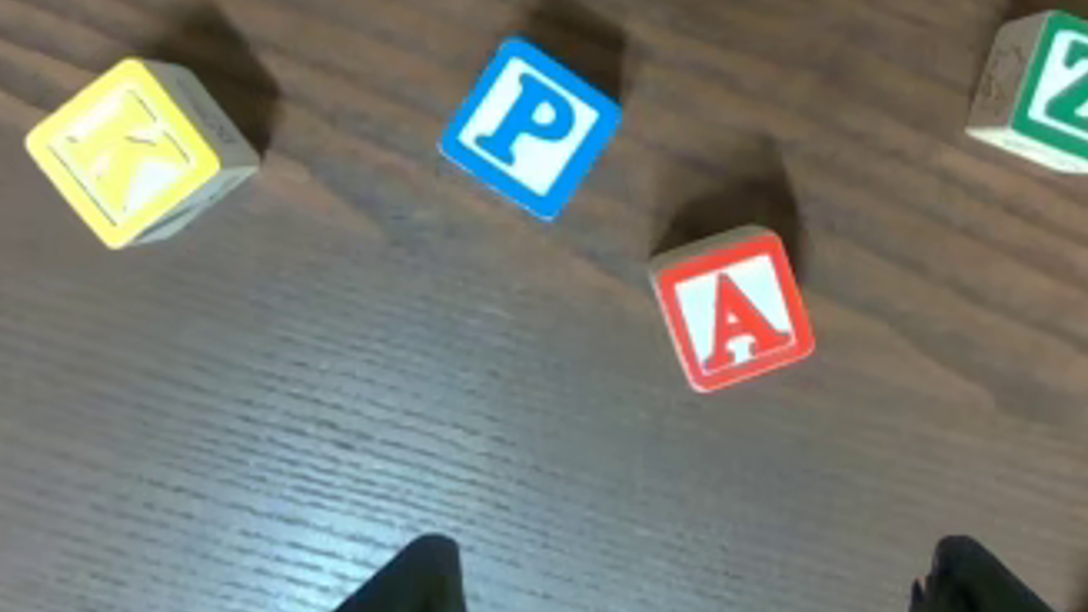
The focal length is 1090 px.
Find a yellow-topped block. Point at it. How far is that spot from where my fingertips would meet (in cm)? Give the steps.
Where the fingertips would meet: pixel (671, 600), depth ≈ 9.5 cm
Yellow-topped block: pixel (138, 148), depth ≈ 22.8 cm
Forward = object depth - fingertip depth = 22.8 - 9.5 = 13.3 cm
Right of the fingertips ≈ -11.4 cm
Down from the fingertips ≈ -4.9 cm
Total distance = √(forward² + right² + down²) = √(13.3² + (-11.4)² + (-4.9)²) = 18.2 cm
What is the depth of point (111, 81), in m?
0.23
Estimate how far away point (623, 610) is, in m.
0.27
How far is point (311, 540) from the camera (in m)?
0.27
